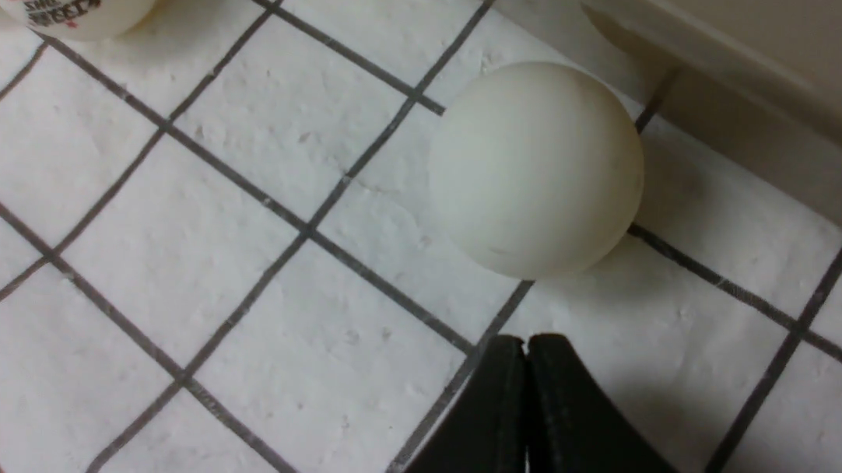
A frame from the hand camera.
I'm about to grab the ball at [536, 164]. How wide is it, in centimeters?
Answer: 3.9 centimeters
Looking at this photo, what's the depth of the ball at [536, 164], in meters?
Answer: 0.124 meters
